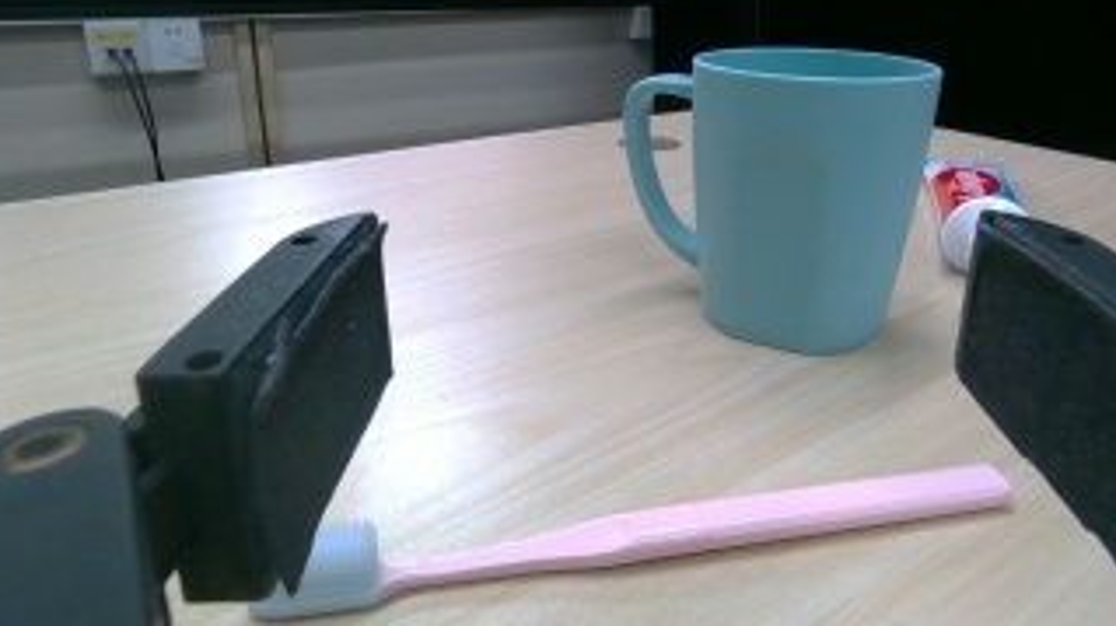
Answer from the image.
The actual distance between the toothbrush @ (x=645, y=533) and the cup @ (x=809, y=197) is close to 122 millimeters.
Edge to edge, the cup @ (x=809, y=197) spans 111 millimeters.
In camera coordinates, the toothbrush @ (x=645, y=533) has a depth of 181 millimeters.
